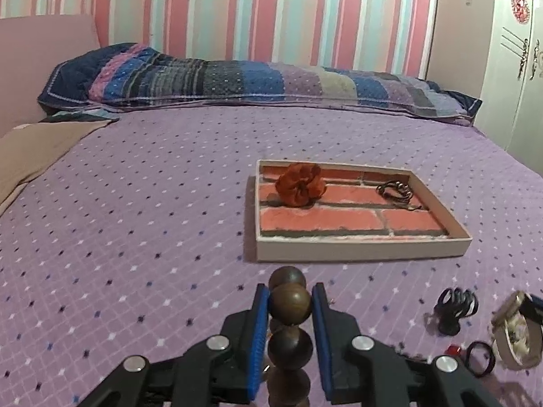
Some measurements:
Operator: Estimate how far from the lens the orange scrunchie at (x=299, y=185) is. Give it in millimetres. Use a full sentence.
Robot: Looking through the camera, the orange scrunchie at (x=299, y=185) is about 450 millimetres away.
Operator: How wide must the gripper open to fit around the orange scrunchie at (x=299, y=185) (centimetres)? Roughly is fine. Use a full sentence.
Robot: The span of the orange scrunchie at (x=299, y=185) from edge to edge is 8 centimetres.
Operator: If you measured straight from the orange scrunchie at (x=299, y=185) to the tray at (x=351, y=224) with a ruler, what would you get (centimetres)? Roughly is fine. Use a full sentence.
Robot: Measured point to point, the orange scrunchie at (x=299, y=185) and the tray at (x=351, y=224) are 11 centimetres apart.
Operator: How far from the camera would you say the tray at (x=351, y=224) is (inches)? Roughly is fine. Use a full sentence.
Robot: Along the camera's viewing axis, the tray at (x=351, y=224) is 17 inches out.
